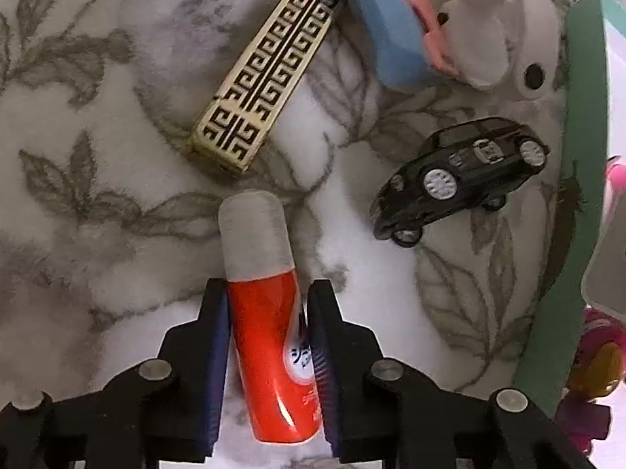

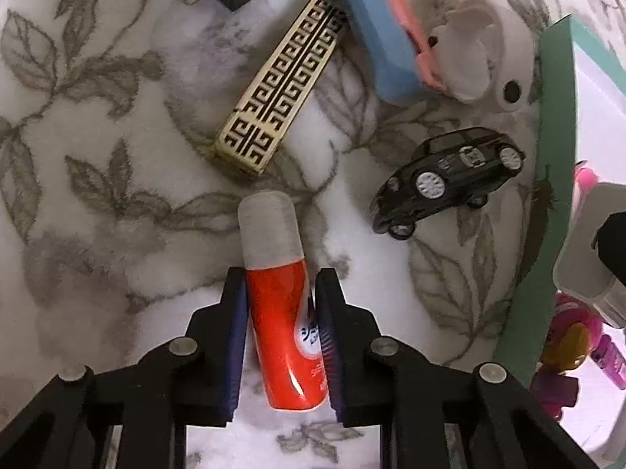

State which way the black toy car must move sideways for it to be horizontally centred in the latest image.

left

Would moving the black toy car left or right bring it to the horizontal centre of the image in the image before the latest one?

left

